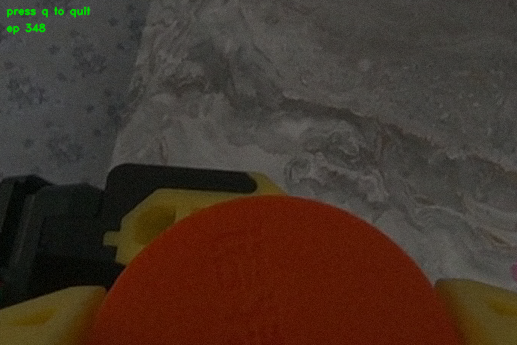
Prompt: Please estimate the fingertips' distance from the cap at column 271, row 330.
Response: 1.6 centimetres

